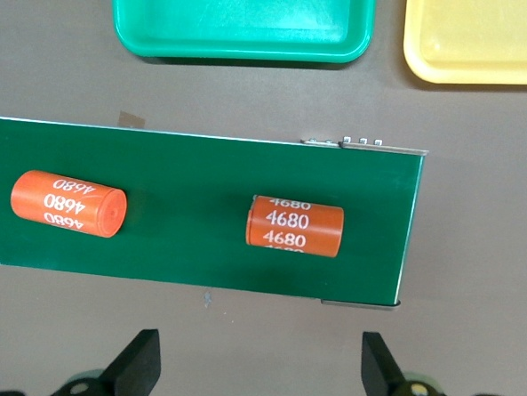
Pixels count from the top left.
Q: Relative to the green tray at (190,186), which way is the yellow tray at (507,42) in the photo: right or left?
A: Right
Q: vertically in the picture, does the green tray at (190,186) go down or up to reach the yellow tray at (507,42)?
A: Up
